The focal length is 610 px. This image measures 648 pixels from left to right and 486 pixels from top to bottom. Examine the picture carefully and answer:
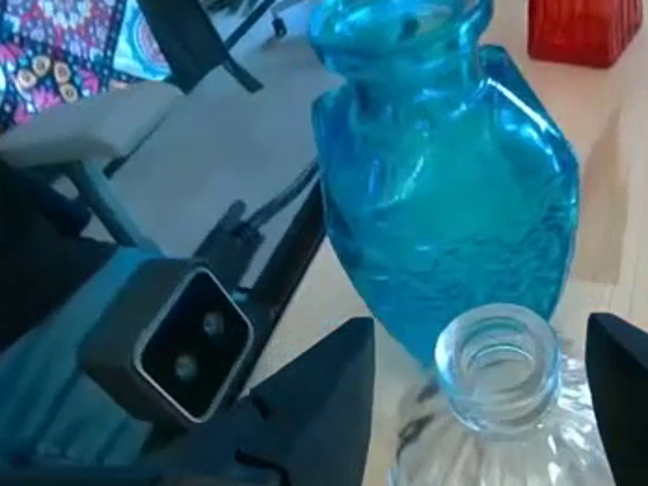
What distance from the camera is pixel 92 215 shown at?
625mm

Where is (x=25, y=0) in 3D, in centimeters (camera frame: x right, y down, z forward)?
(-82.9, -68.3, 184.3)

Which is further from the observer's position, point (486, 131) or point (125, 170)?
point (125, 170)

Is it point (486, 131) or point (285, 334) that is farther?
point (285, 334)

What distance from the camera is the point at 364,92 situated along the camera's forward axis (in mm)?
146

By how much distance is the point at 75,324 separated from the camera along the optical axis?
1.675 ft

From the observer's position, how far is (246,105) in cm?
214.3

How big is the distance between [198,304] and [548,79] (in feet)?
0.749

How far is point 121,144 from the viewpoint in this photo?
0.583 metres

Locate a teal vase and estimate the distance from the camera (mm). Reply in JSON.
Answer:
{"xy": [442, 181], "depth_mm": 148}

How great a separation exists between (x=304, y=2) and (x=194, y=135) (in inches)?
35.36

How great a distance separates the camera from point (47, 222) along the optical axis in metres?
0.559

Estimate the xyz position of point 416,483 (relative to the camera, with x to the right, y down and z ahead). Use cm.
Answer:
(2.1, 5.4, 13.5)

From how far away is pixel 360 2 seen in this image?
0.493 feet

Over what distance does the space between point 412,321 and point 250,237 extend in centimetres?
10.5

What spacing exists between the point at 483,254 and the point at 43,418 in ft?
1.358

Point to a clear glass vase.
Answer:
(492, 432)

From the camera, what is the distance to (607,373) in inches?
3.38

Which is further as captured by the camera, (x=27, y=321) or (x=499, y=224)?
(x=27, y=321)
